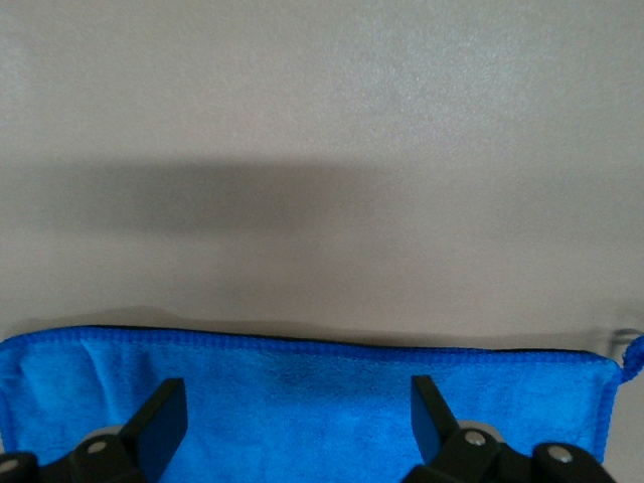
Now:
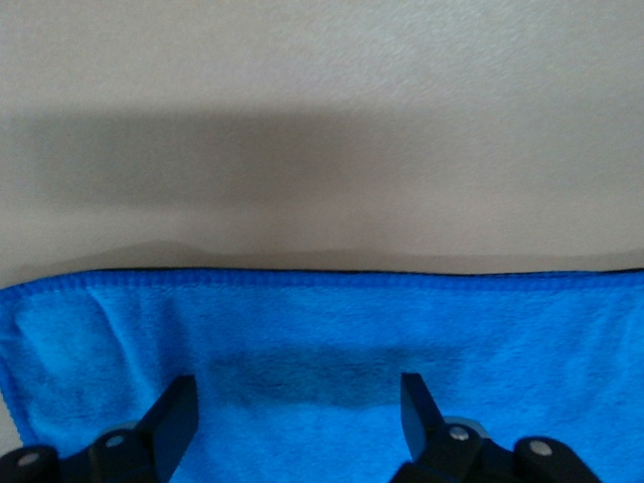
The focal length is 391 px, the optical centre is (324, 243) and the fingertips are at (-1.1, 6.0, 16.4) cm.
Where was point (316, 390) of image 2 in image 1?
[261, 435]
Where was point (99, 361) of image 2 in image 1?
[83, 401]
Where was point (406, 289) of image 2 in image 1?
[345, 356]
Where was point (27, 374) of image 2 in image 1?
[22, 409]
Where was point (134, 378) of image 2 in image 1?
[110, 417]
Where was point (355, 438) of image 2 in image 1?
[293, 480]
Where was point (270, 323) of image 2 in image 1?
[225, 377]
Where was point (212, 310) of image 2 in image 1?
[179, 363]
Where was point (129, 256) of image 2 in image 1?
[117, 316]
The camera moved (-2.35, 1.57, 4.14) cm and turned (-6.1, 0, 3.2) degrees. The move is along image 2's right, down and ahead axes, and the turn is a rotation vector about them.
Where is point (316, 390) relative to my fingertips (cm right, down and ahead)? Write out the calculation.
Same point in image 1: (261, 435)
Lens distortion: small
Without the rotation = (261, 435) rotated by (6.1, 0, -3.2) degrees = (273, 389)
Disparity in x = 273 − 316 = -43 px
Pixels from centre = 273 − 324 = -51 px
Depth = (focal length × move right − pixels from centre × move ahead) / disparity = (391 × (-2.35) − (-51) × 4.14) / (-43) = (-918.85 − (-211.14)) / (-43) = -707.71 / (-43) = 16.5 cm
Right of the camera = (x − centre x) × depth / focal length = (316 − 324) × 16.5 / 391 = -0.3 cm
Down from the camera = (y − centre y) × depth / focal length = (390 − 243) × 16.5 / 391 = 6.2 cm
From the fingertips = (right, down, depth) − fingertips = (-0.3, 6.2, 16.5) − (-1.1, 6.0, 16.4) = (0.8, 0.2, 0.1) cm
Between the fingers? yes
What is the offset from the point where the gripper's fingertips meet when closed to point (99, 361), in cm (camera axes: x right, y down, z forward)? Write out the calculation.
Same point in image 1: (83, 401)
Lens distortion: small
Without the rotation = (83, 401) rotated by (6.1, 0, -3.2) degrees = (100, 367)
Disparity in y = 367 − 361 = 6 px, too small to triangulate
Depth ≈ 15.8 cm
Right of the camera ≈ -9.2 cm
Down from the camera ≈ 4.9 cm
From the fingertips = (right, down, depth) − fingertips = (-9.2, 4.9, 15.8) − (-1.1, 6.0, 16.4) = (-8.1, -1.1, -0.6) cm
Between the fingers? no
